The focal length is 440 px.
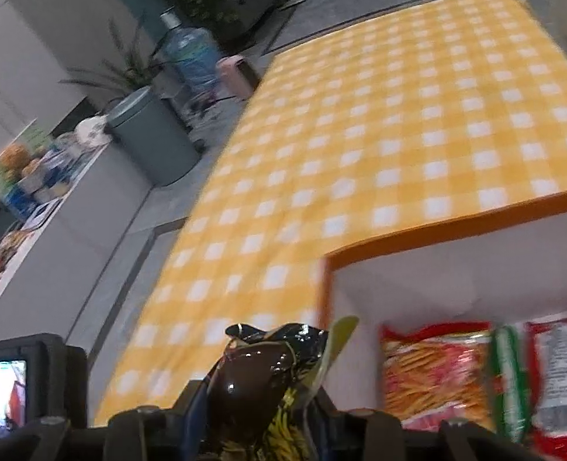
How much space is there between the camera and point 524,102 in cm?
45.7

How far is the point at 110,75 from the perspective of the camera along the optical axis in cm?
210.8

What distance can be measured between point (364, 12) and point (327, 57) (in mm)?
1906

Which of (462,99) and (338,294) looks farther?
(462,99)

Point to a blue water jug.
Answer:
(193, 52)

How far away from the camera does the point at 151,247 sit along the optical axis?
1525 mm

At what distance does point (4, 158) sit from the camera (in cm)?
148.5

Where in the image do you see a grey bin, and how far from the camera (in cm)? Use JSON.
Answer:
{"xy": [152, 134], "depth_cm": 170.9}

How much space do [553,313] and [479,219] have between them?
10.7 cm

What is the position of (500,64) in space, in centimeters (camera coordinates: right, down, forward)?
(30.8, -24.5, 54.1)

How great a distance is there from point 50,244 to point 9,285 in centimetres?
22.5

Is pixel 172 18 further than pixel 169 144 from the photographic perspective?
Yes

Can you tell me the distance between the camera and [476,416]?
22.6 cm

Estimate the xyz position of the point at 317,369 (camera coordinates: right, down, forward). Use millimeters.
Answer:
(10, 38, 115)

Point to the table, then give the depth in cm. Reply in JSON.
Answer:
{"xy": [409, 128], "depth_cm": 52.3}

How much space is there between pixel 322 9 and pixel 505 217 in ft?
10.402

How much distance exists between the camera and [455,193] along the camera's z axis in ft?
1.333

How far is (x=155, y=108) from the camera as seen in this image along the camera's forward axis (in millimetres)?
1694

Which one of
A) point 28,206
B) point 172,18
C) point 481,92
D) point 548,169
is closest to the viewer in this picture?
point 548,169

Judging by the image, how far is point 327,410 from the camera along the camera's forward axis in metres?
0.098
